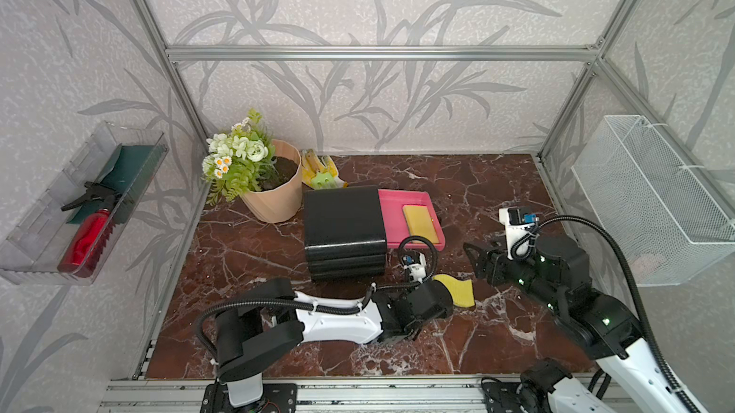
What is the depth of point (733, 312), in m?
0.64
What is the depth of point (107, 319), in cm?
77.6
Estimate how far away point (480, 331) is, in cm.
84.9
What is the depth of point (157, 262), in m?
0.96
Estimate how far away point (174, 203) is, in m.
1.05
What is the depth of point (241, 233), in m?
1.03
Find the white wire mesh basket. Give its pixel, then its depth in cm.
(672, 235), 61.9 cm
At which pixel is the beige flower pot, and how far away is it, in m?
(276, 203), 0.943 m
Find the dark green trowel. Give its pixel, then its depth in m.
(128, 167), 0.768 m
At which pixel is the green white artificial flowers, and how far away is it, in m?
(236, 160), 0.814 m
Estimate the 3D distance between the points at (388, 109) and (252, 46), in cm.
44.9
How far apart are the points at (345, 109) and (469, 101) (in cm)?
40.1
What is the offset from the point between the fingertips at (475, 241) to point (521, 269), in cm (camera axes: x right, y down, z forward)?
4.1, 3.0, -12.1
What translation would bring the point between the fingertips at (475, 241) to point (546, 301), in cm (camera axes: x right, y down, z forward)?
5.9, 6.9, -16.6
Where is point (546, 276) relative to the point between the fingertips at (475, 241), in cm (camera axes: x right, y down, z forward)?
4.8, 2.4, -18.7
